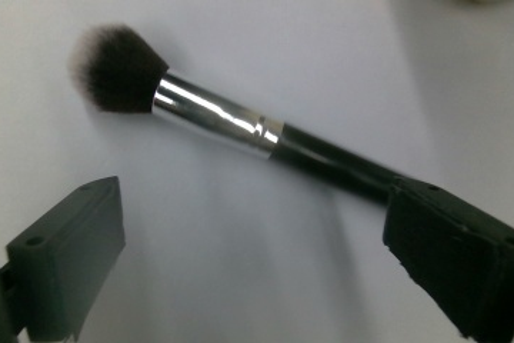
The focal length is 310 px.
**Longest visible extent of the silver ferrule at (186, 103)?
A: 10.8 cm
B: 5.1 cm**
B

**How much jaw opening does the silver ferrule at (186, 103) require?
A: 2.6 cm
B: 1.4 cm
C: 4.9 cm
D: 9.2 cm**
B

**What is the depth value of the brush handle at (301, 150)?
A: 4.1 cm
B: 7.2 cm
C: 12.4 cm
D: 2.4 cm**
C

